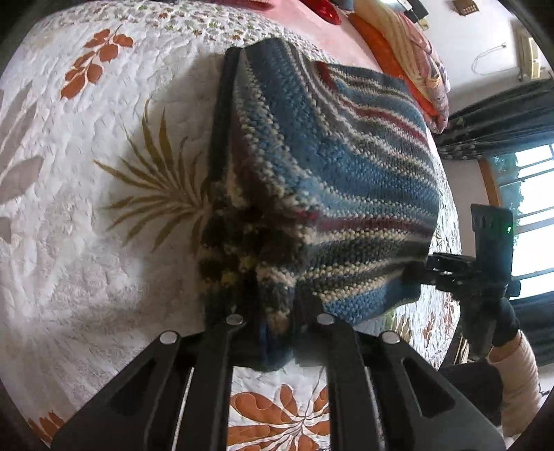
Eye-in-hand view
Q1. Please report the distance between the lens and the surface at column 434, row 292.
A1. 36.6 centimeters.

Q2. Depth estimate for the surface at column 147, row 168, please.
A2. Estimated at 11.6 centimeters.

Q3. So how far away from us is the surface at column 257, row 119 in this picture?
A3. 9.8 centimeters or so.

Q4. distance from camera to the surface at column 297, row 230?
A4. It's about 9.6 centimeters away.

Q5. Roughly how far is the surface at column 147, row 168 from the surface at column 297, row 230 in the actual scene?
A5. ~10.3 centimeters

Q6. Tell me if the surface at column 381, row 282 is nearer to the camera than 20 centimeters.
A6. yes

